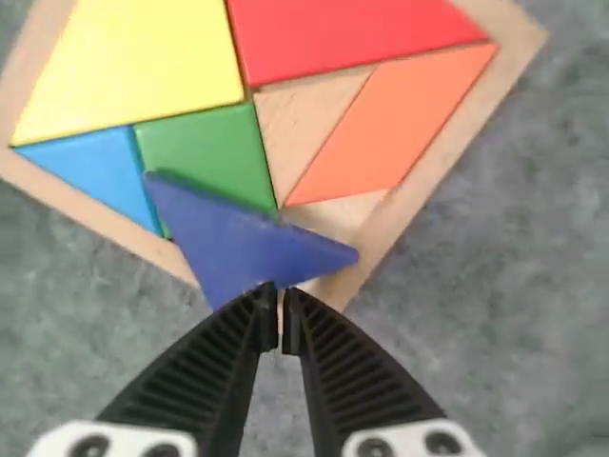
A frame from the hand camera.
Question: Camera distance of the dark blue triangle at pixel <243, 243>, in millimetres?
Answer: 136 mm

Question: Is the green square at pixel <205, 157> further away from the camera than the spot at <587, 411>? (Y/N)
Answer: N

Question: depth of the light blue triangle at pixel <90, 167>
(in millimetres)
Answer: 132 mm

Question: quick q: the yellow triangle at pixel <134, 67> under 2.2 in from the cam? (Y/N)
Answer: N

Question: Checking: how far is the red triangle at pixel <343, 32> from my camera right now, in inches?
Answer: 4.8 in

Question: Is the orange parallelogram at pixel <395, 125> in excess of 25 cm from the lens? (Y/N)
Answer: N

